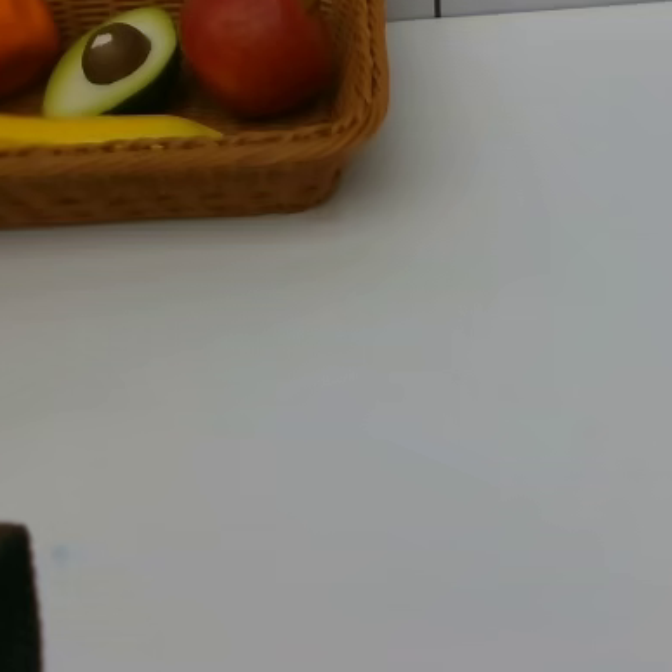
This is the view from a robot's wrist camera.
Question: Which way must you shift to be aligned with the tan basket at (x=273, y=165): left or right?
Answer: left

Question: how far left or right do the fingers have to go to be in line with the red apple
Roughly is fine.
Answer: 0.07 meters left

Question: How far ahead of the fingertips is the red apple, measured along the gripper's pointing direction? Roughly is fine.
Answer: 0.44 meters

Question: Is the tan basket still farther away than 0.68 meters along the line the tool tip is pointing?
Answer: no

